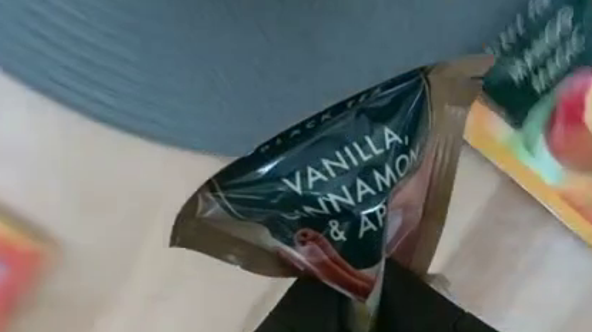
Q: how far is it the spot at pixel (33,284) to the spot at pixel (206,329)
Answer in cm. A rough figure will do. Leave out the unit.
A: 7
Q: How far apart are the spot at pixel (290,321) and the spot at pixel (338,12) in real space, point to point (cm)? A rough figure will do. Leave out the unit.
A: 10
Q: What's the camera-distance offset of the spot at pixel (33,284) beyond the spot at pixel (497,17) (cm)? A rough figure will do. Leave out the unit.
A: 3
Q: Tell me the distance from the viewpoint to the spot at pixel (491,79). Answer in cm. A rough figure will do. Leave out the unit.
A: 14
Q: In terms of depth, which comes first from the camera: the spot at pixel (338,12) or the spot at pixel (290,321)?
A: spot at pixel (290,321)
Q: Tell me the distance from the viewpoint to the spot at pixel (448,271). Answer in cm. A rough figure will do. Leave out the unit.
A: 16
